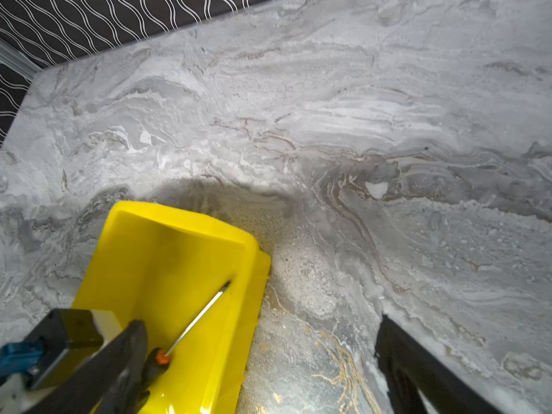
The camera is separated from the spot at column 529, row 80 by nine inches.
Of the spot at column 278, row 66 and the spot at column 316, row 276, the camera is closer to the spot at column 316, row 276.
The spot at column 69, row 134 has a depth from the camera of eighteen inches.
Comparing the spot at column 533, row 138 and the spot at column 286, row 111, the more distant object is the spot at column 286, row 111.
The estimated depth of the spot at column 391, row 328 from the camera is four inches.
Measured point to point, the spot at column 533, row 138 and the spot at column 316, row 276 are nine inches apart.
